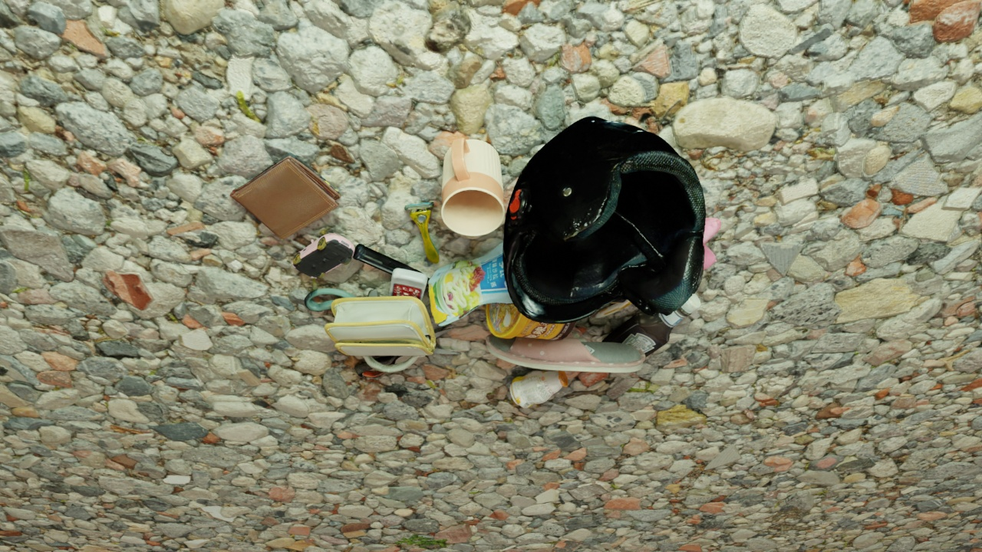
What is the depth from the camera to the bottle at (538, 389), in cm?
135.0
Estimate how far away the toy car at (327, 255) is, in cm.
108.1
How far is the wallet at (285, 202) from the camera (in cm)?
99.4
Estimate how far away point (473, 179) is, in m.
0.885
